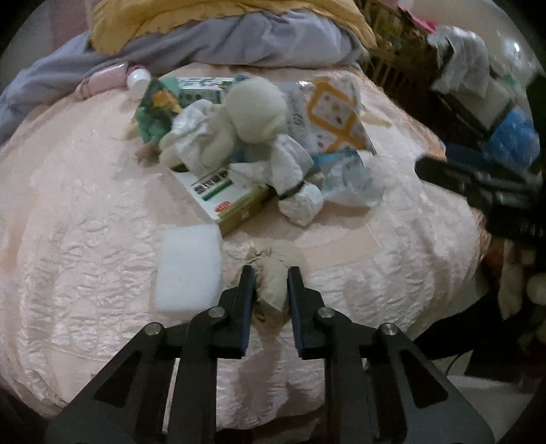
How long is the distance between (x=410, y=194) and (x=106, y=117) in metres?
0.460

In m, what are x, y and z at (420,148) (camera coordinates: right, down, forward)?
(0.252, -0.125, 0.271)

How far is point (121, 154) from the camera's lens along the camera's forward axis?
0.208 metres

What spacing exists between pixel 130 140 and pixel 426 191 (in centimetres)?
39.5

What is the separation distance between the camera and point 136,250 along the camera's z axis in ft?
0.487

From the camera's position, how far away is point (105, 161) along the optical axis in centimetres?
19.9

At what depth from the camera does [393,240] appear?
6.51 inches

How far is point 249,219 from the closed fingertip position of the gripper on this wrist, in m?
0.062

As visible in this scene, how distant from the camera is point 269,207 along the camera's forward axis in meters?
0.184

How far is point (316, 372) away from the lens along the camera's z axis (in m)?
0.112

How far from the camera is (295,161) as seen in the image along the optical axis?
160 millimetres

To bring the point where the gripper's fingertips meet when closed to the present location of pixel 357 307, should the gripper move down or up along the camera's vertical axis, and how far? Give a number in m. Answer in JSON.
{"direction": "down", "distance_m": 0.027}

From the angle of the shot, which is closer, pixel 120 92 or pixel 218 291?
pixel 218 291

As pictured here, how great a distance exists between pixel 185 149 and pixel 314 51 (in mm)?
357

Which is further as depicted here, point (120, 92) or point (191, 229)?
point (120, 92)

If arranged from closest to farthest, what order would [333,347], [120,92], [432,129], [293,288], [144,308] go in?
[333,347] < [293,288] < [144,308] < [120,92] < [432,129]

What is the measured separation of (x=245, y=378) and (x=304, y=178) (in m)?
0.162

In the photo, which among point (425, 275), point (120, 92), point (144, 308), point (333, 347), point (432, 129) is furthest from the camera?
point (432, 129)

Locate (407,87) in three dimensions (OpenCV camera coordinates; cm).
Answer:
(92.1, -90.9, 96.5)

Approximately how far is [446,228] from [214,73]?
460mm

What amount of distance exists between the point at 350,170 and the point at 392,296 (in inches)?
4.40

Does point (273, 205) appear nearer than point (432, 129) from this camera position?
Yes

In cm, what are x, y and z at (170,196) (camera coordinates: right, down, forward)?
(-9.4, -2.5, 18.2)

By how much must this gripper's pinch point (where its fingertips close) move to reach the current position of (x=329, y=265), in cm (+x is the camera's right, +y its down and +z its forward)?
(4.5, -0.2, 2.4)

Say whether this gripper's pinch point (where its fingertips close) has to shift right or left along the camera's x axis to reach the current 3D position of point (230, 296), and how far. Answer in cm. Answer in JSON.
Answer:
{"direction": "left", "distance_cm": 1.8}

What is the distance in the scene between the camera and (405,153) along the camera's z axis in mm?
250

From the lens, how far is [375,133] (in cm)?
27.3
